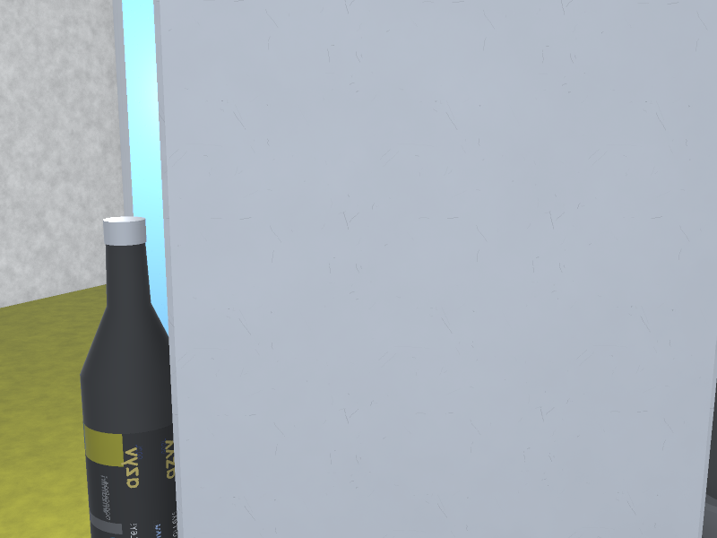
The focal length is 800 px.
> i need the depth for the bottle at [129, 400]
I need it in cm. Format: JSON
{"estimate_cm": 57.7}
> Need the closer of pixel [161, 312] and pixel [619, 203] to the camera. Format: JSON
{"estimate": "pixel [619, 203]"}
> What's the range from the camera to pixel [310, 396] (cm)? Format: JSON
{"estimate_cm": 55.3}
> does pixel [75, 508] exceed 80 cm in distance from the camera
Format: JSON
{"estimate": true}
